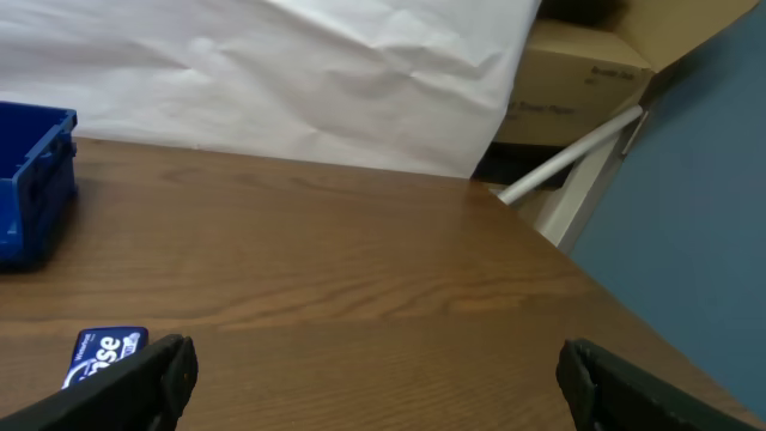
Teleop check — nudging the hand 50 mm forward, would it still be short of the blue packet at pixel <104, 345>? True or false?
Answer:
True.
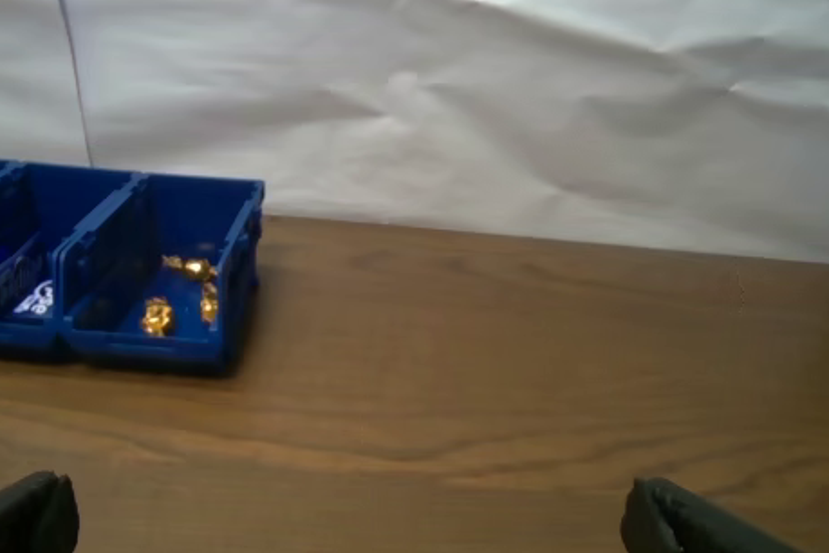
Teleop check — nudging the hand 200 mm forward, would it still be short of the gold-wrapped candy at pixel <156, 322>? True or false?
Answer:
True.
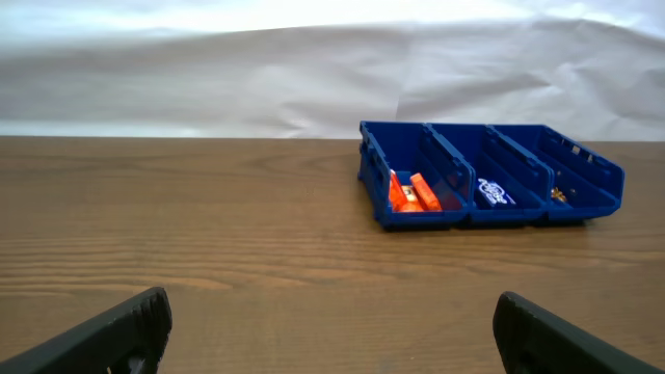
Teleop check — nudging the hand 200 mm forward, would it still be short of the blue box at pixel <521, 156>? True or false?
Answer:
True.
